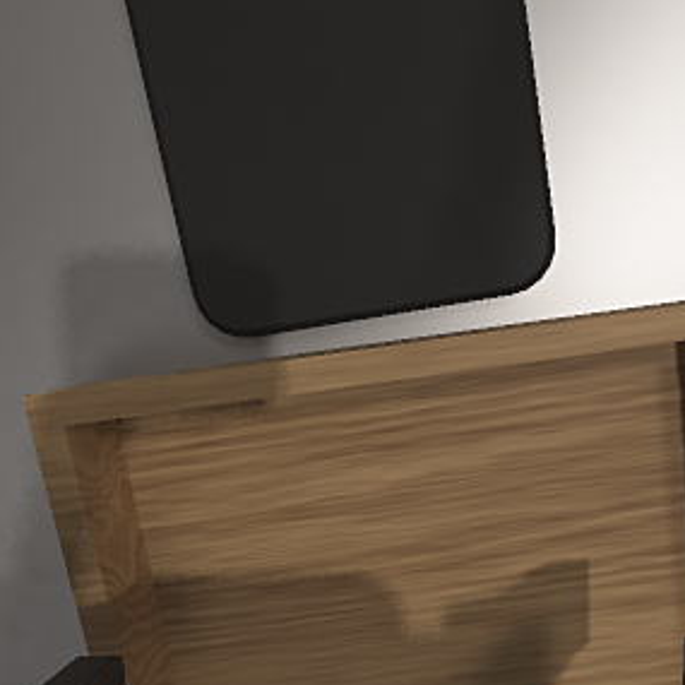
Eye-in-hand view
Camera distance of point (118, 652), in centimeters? about 15.0 centimeters
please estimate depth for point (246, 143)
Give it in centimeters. about 15.6 centimeters
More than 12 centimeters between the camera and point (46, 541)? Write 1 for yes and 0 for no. 1
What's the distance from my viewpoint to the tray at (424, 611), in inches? about 6.3 inches
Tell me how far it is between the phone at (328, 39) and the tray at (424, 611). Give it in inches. about 4.8 inches
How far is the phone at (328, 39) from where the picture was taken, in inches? about 6.0 inches
